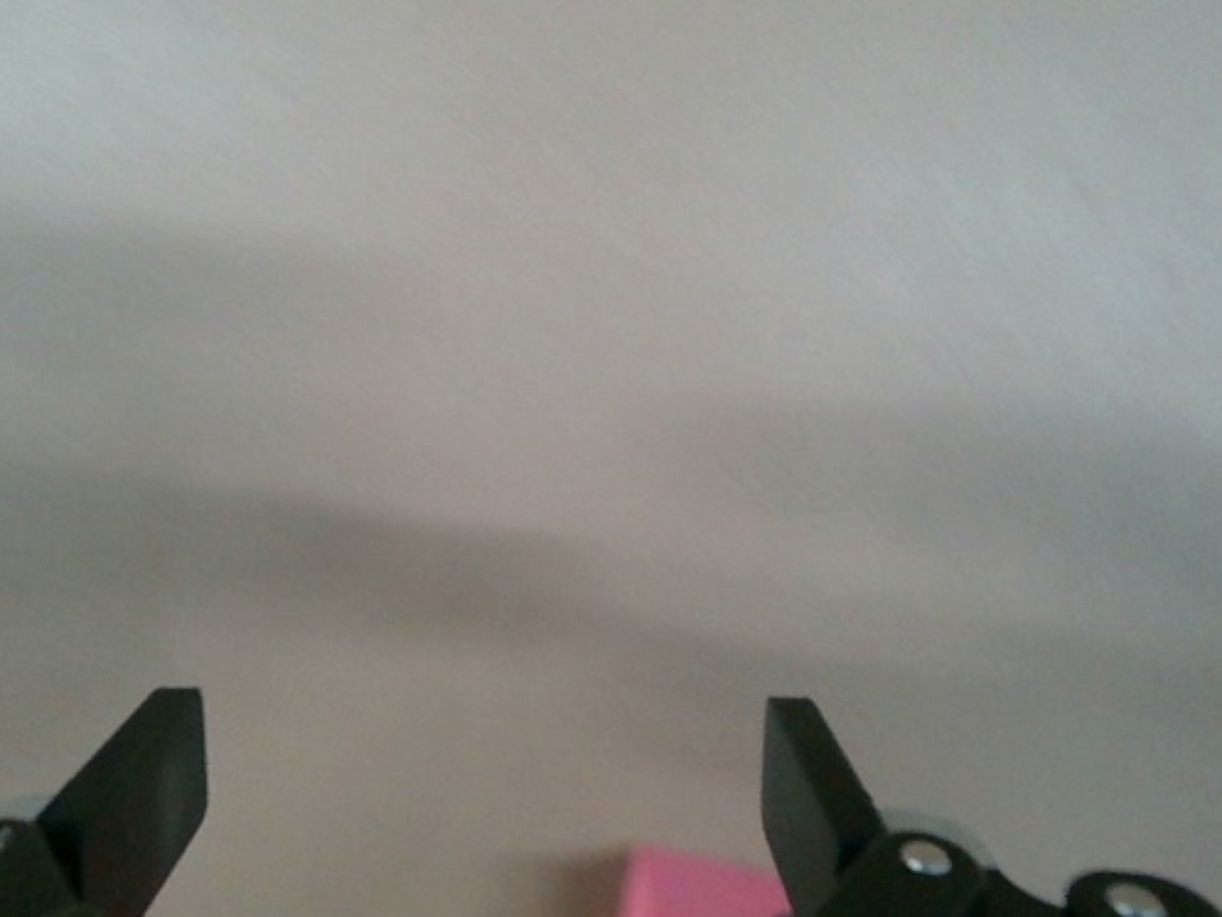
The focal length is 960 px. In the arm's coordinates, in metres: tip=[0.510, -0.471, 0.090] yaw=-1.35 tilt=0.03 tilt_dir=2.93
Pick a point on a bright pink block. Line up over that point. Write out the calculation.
Bright pink block: at (694, 910)
Going straight down, the gripper lands at: (513, 573)
Offset right in the image: about 0.047 m
Offset up in the image: about -0.084 m
Image right, in the arm's axes = (cos(yaw), sin(yaw)) = (cos(-1.35), sin(-1.35)) = (0.219, -0.976)
Image up, in the arm's axes = (-sin(yaw), cos(yaw)) = (0.976, 0.219)
Move = offset right * image right + offset up * image up = 0.047 * (0.219, -0.976) + (-0.084) * (0.976, 0.219) = (-0.072, -0.064) m
Goal = tip + move = (0.510, -0.471) + (-0.072, -0.064) = (0.438, -0.535) m
Distance to move = sqrt((-0.072)^2 + (-0.064)^2) = 0.096 m
Already lined up (within 0.02 m)? 0.096 >= 0.02, so no
